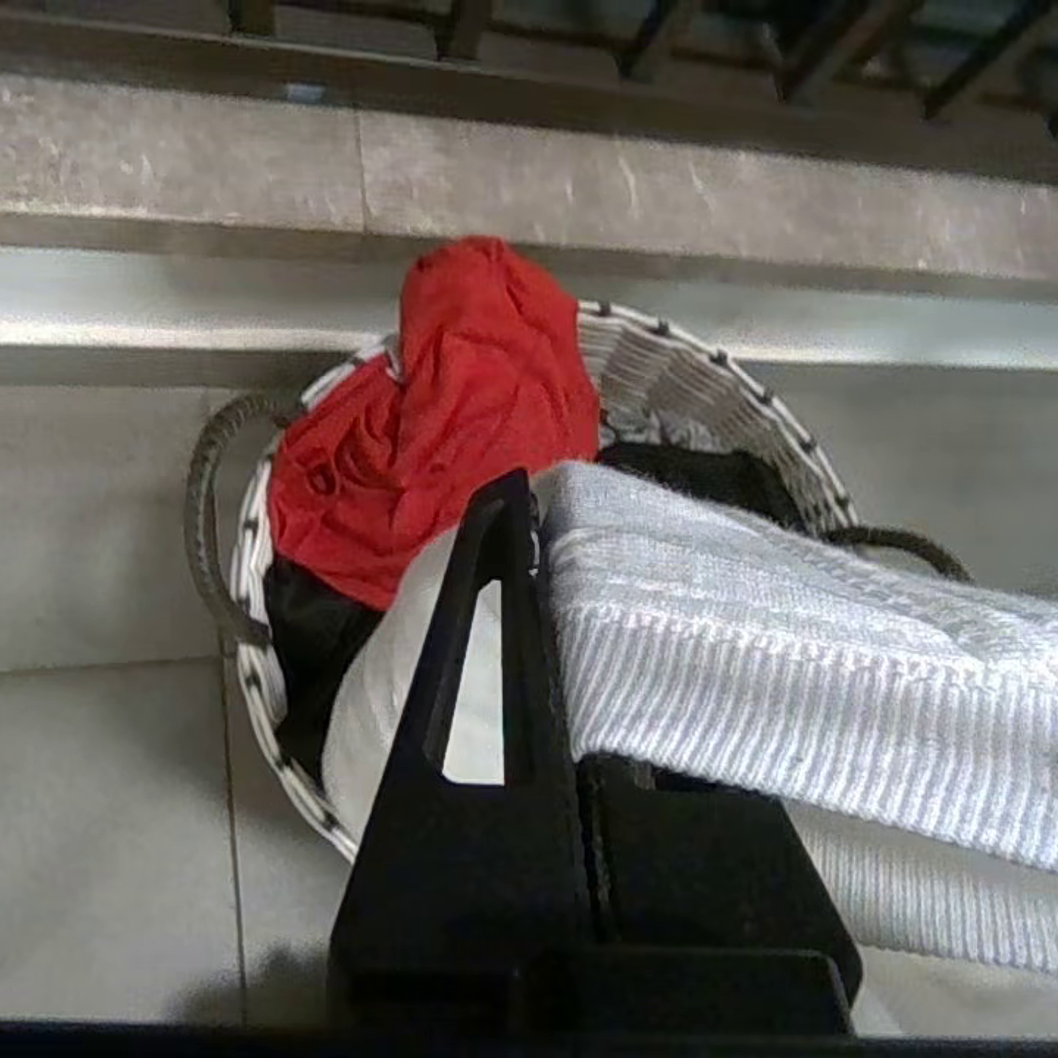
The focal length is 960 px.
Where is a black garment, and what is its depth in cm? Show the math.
Pixel: (728, 479)
Edges: (618, 442), (793, 498)
Span in the image = √((793 - 618)² + (498 - 442)²) = 184 px
Real span ≈ 11.6 cm
Distance = focal length · real span / span in the image = 960 · 11.6 / 184 = 60.5 cm
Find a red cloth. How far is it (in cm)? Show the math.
Pixel: (388, 457)
Edges: (330, 584), (559, 288)
Span in the image = √((559 - 330)² + (584 - 288)²) = 374 px
Real span ≈ 21.3 cm
Distance = focal length · real span / span in the image = 960 · 21.3 / 374 = 54.7 cm
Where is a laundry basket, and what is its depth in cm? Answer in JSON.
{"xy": [682, 398], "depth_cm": 64.0}
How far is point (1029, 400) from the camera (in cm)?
110.8
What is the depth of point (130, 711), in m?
0.738
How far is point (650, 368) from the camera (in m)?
0.628
